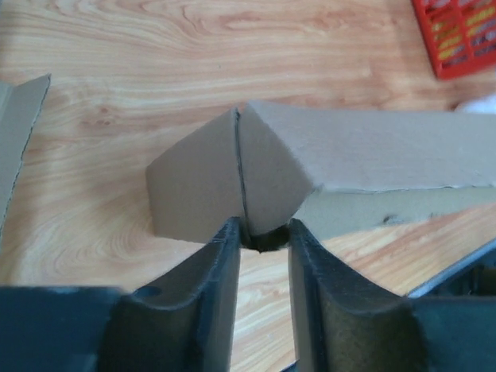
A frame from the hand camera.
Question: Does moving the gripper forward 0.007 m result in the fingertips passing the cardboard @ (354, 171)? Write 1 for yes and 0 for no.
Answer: 0

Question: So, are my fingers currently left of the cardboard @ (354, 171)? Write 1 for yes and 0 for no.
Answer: 1

